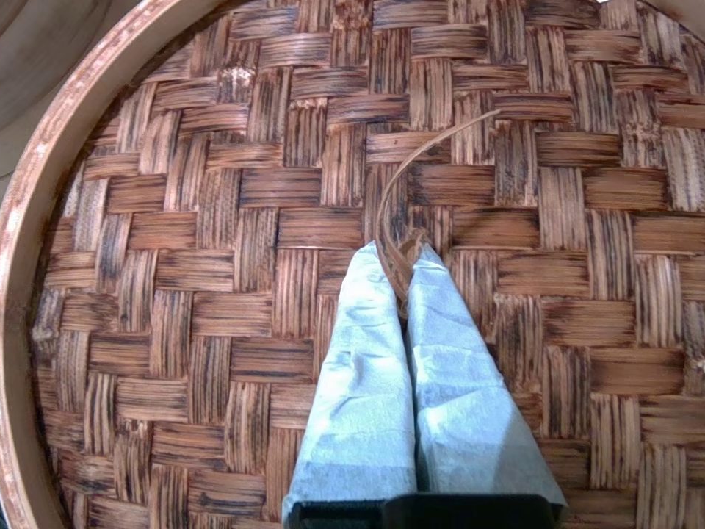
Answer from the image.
**Which is closest to the camera between the spot at pixel (510, 335) and the spot at pixel (205, 120)? Answer in a sentence.**
Between the spot at pixel (510, 335) and the spot at pixel (205, 120), the one that comes first in depth is the spot at pixel (510, 335).

**Depth of the spot at pixel (573, 148) from the viewer? [cm] Answer in a sentence.**
Seen from the camera, the spot at pixel (573, 148) lies at a depth of 13.6 cm.

**From the spot at pixel (510, 335), how far is the weave near (214, 294)? [cm] Answer in a sentence.**
The vector from the spot at pixel (510, 335) to the weave near (214, 294) has a length of 8.9 cm.

**What's the camera's distance to the weave near (214, 294)? [cm] Tell me briefly.**
The depth at the weave near (214, 294) is 14.7 cm.

**In three-dimensional space, how far apart are the spot at pixel (57, 397) and the spot at pixel (573, 148)? [cm] Answer in a sentence.**
In the real scene, the spot at pixel (57, 397) and the spot at pixel (573, 148) are separated by 18.0 cm, point to point.

**What's the z-distance of the spot at pixel (271, 252) from the camera? [cm] Answer in a sentence.**
From the lens, the spot at pixel (271, 252) is about 14.6 cm away.

**What's the z-distance of the spot at pixel (84, 186) from the camera? [cm] Answer in a sentence.**
The picture puts the spot at pixel (84, 186) at a depth of 16.3 cm.

